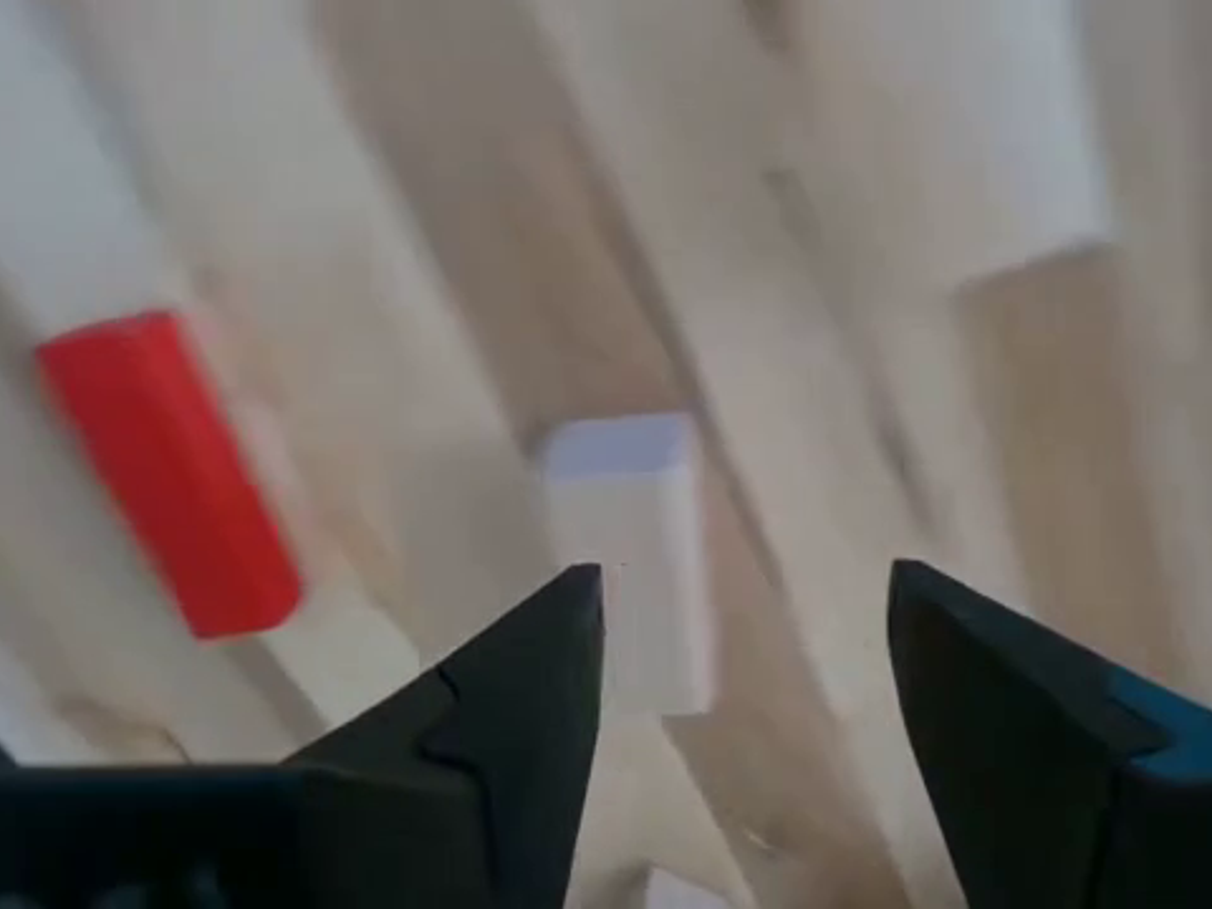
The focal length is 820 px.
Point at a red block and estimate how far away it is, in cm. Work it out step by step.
Position in the image: (124, 380)
Edges: (99, 324), (247, 632)
Size in pixels = sqrt((247 - 99)^2 + (632 - 324)^2) = 342 px
True size: about 7.6 cm
Depth = focal length * true size / size in pixels = 820 * 7.6 / 342 = 18.2 cm
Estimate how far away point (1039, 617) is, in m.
0.20
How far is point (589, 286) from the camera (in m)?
0.17
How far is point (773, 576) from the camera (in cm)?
20.3
